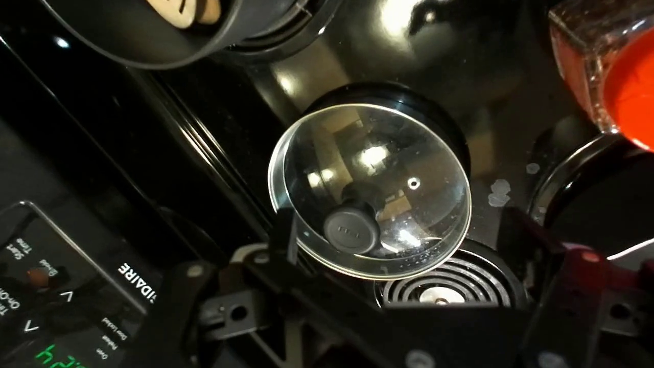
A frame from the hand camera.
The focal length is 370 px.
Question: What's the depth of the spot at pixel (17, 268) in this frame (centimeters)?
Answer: 30.0 cm

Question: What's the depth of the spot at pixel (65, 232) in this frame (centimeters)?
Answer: 30.5 cm

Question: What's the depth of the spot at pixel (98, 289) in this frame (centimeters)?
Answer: 31.1 cm

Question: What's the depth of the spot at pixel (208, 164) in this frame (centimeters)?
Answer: 43.0 cm

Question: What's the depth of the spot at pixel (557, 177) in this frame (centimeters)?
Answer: 33.3 cm

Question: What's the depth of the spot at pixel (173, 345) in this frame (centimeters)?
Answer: 8.0 cm

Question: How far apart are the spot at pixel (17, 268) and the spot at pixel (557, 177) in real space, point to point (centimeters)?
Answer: 45.9 cm

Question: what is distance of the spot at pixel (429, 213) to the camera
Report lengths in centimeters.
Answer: 36.5 cm

